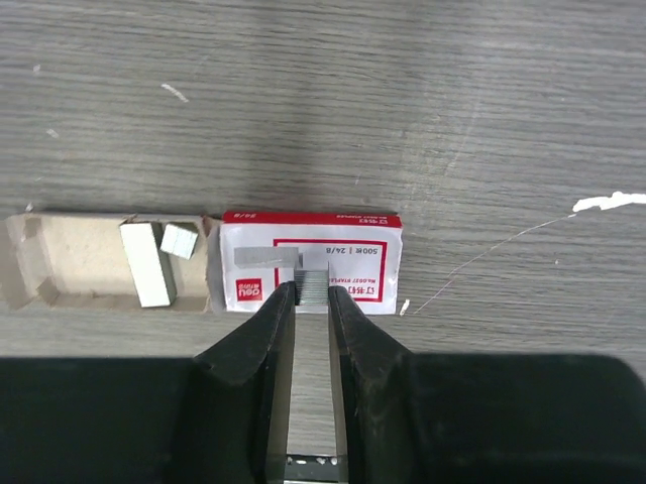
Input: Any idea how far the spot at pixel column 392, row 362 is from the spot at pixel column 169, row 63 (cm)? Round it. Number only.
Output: 12
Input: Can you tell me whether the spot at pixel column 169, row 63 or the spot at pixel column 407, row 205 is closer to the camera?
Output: spot at pixel column 169, row 63
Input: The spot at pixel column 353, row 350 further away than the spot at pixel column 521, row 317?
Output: No
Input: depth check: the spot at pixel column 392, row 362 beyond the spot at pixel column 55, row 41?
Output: No
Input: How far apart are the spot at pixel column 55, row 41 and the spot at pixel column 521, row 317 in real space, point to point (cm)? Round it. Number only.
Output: 21
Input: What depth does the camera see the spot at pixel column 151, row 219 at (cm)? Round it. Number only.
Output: 15
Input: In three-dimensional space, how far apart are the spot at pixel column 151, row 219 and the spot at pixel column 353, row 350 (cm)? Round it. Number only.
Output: 10
